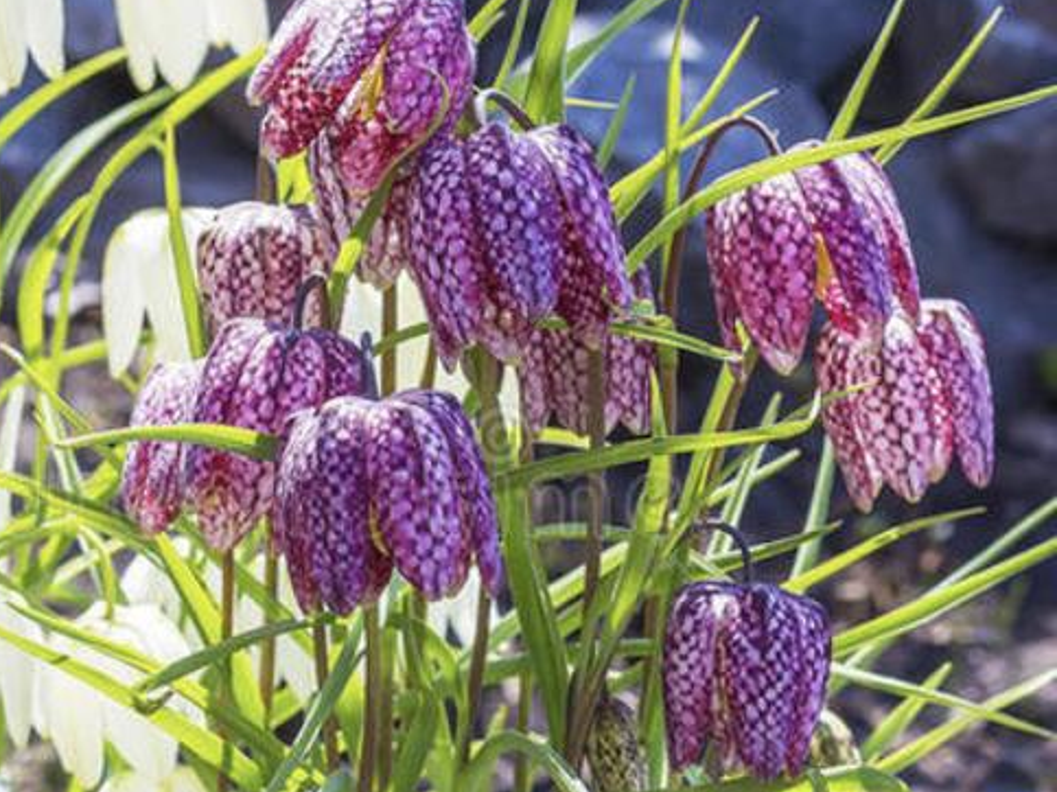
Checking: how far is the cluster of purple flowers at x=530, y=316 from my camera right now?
64.2 cm

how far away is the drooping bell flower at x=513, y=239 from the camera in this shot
64.0 cm

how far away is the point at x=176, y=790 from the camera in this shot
76.8 cm

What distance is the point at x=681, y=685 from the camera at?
69.2 cm

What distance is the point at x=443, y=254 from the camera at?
64.3 cm

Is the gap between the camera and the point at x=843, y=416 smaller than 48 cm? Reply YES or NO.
NO

